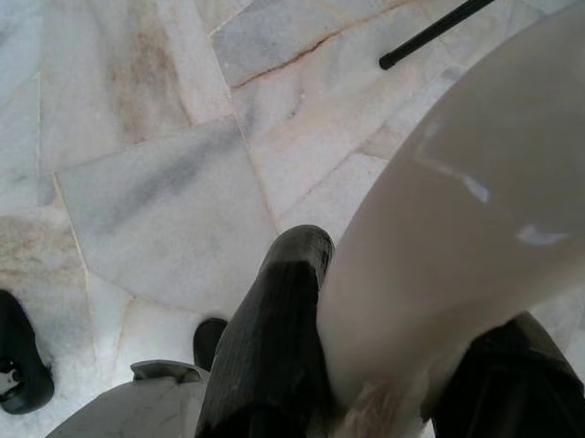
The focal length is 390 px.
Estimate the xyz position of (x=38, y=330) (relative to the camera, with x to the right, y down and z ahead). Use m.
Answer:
(-0.407, 0.179, 0.627)

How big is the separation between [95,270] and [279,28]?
53.0 cm

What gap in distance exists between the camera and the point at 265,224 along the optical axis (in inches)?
26.68

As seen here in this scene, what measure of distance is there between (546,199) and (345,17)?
2.453 ft

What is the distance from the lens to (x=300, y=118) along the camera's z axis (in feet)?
2.290

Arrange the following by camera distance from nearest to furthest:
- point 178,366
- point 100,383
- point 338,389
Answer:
1. point 338,389
2. point 178,366
3. point 100,383

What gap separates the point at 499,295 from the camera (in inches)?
2.97

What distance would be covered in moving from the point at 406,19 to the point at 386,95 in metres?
0.157

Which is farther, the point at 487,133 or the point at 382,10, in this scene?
the point at 382,10

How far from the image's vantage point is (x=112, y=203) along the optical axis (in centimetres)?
65.6

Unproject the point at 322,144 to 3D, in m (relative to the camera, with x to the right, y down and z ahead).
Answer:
(0.055, -0.136, 0.700)

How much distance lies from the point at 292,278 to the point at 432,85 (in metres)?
0.757

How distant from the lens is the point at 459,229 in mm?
78

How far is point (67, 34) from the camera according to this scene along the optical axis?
2.179 ft

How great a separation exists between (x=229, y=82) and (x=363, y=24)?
0.276m

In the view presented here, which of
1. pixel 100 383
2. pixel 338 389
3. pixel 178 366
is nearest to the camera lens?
pixel 338 389

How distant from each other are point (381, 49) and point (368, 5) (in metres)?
0.088

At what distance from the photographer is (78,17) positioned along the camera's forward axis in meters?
0.667

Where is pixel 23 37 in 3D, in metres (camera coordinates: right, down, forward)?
(-0.455, -0.307, 0.657)

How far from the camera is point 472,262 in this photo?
0.076 meters

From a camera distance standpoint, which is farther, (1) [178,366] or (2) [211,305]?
(2) [211,305]

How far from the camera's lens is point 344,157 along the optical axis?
2.310 ft

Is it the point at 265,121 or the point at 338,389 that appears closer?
the point at 338,389
